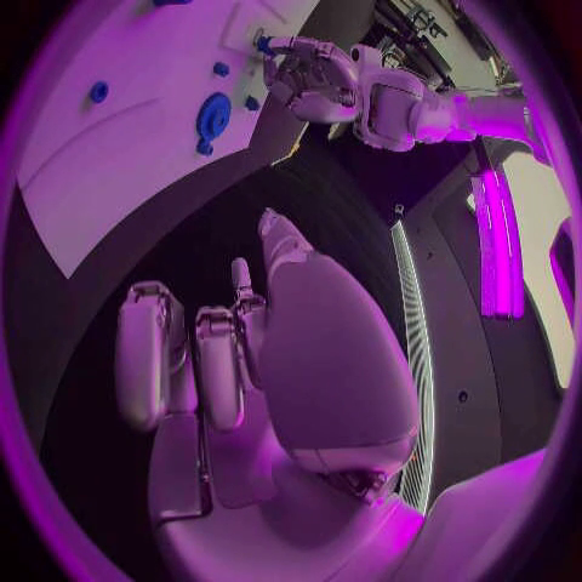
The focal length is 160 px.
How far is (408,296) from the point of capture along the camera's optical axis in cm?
155.2

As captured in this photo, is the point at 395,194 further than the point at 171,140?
Yes

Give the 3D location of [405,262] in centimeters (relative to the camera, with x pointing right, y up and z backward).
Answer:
(156.5, 29.7, -180.3)

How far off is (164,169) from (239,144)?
0.19m

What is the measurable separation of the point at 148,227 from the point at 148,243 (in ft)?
0.11

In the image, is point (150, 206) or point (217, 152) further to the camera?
point (217, 152)

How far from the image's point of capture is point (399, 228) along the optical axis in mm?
2201

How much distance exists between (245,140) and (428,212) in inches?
100.12

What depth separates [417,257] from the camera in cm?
163.3

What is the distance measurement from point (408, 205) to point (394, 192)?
29.3cm

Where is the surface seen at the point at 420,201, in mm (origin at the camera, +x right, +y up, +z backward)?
(2092, 1115, -1907)

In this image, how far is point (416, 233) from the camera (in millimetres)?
1790

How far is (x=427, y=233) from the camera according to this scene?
1.59 metres

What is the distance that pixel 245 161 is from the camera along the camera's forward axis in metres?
0.39

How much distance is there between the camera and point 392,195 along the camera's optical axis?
2.13 meters

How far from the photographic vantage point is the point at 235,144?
28.8cm
